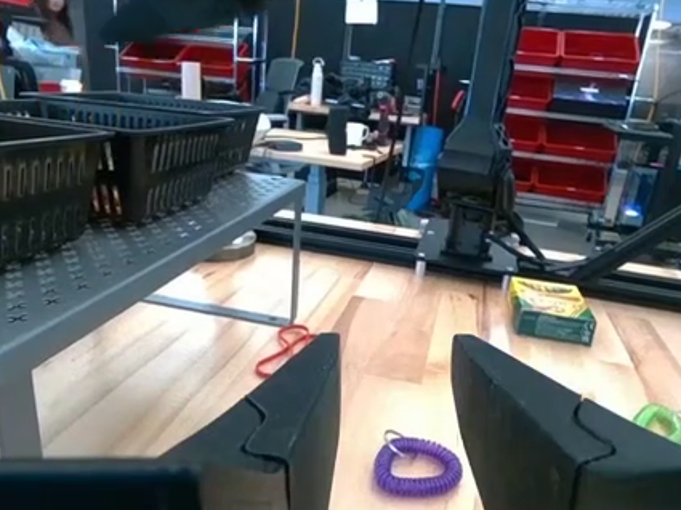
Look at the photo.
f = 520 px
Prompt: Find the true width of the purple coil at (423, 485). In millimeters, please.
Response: 54

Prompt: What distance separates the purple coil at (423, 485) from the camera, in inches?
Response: 11.9

